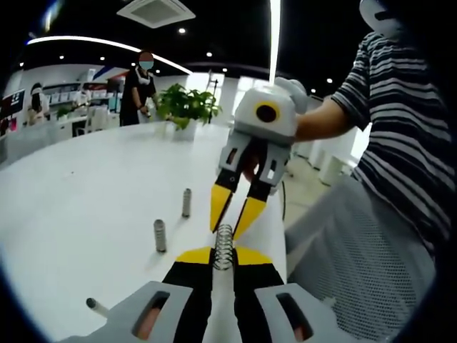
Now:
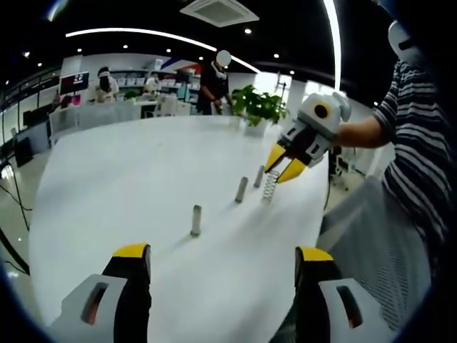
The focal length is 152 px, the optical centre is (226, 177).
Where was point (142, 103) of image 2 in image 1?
[73, 120]
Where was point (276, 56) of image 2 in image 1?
[209, 54]
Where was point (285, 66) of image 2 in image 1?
[218, 64]
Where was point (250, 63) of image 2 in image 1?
[182, 65]
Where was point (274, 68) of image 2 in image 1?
[206, 68]
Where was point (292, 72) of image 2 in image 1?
[225, 70]
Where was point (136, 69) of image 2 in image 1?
[69, 82]
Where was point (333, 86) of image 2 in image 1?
[267, 80]
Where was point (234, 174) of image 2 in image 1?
[156, 201]
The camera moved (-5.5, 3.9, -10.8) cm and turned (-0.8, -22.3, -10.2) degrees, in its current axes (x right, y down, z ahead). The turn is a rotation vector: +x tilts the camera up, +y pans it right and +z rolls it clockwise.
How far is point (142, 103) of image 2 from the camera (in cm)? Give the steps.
Same point in image 1: (73, 120)
Lens distortion: too large to triangulate
Depth by eye ≈ 229.5 cm
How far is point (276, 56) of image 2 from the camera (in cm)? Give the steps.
Same point in image 1: (209, 54)
Lens distortion: too large to triangulate
Depth by eye ≈ 326.1 cm
